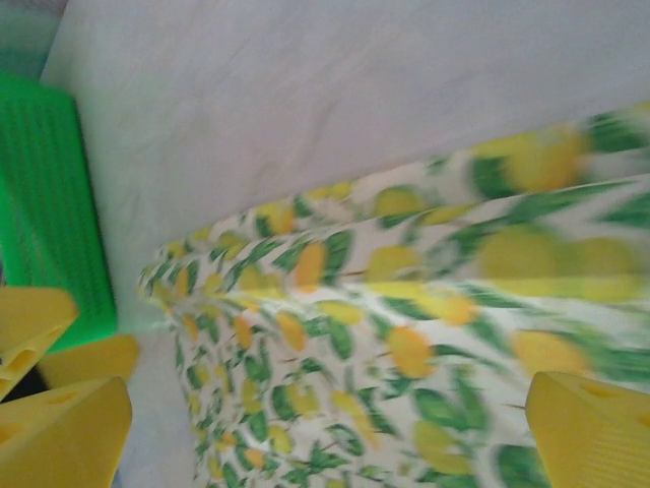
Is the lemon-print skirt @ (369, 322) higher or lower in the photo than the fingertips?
Higher
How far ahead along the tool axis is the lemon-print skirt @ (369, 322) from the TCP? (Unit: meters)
Roughly 0.069 meters
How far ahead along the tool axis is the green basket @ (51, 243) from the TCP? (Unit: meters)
Roughly 0.312 meters
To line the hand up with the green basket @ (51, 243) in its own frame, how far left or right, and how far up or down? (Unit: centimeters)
Left: 29.2 centimeters, down: 11.3 centimeters
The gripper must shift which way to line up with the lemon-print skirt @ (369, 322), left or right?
Right
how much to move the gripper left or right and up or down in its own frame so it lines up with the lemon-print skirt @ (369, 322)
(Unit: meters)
Right: 0.019 meters, down: 0.031 meters
